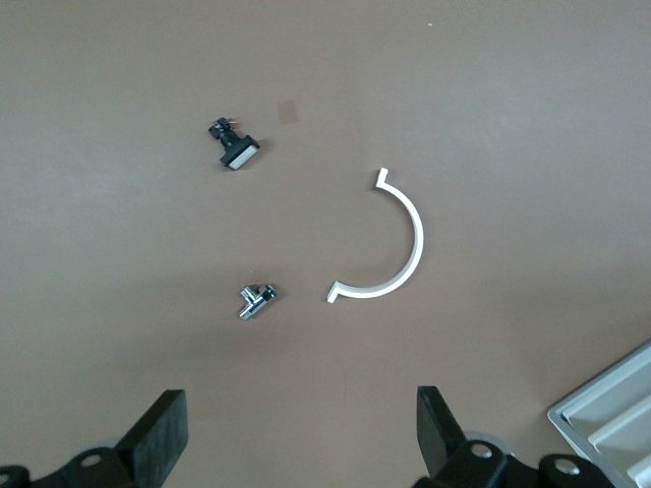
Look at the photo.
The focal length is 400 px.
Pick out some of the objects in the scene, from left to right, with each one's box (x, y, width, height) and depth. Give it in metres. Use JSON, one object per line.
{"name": "silver metal tee fitting", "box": [239, 285, 38, 35], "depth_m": 0.544}
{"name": "gray plastic tray", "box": [548, 342, 103, 146], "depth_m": 0.536}

